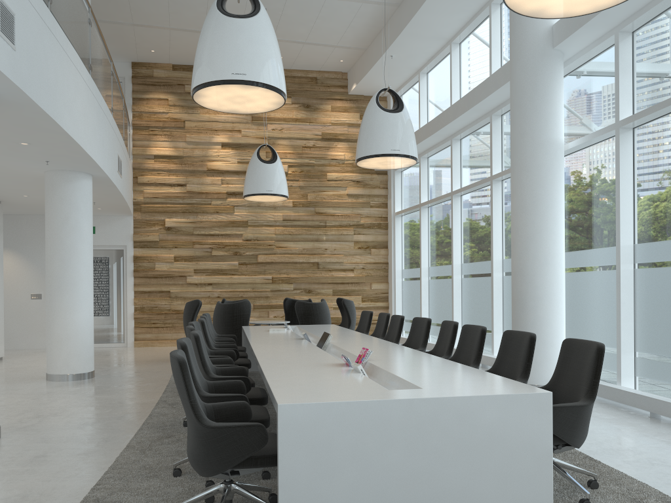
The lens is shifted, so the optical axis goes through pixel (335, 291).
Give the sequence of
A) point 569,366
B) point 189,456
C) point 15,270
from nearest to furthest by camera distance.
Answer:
point 189,456 → point 569,366 → point 15,270

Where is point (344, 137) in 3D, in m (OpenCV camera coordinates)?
(0.22, -3.80, 14.36)

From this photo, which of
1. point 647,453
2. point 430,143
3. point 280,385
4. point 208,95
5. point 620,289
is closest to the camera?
point 280,385

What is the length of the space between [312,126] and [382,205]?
102 inches

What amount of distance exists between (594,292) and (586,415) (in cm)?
433

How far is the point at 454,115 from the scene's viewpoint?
1024 cm

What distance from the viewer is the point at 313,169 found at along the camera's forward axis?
1429 cm

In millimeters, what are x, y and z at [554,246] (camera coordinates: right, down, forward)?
(2722, -563, 7239)

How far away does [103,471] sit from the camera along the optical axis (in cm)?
424

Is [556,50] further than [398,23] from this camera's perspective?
No

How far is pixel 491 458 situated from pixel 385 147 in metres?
5.44

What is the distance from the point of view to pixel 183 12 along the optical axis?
11246 millimetres

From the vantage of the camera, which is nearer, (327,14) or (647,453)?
(647,453)

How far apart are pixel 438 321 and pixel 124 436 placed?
8229 millimetres

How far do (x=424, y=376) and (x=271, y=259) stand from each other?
10.6 meters

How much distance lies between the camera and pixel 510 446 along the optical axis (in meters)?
3.13

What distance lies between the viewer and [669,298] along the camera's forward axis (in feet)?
19.9

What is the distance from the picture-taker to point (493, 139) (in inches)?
382

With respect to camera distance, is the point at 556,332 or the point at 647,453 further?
the point at 556,332

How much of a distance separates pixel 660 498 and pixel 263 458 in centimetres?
245

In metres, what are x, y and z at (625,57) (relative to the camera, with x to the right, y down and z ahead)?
(3.29, -2.65, 6.59)

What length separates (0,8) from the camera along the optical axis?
4.69m

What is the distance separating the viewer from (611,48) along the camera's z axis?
22.9 ft
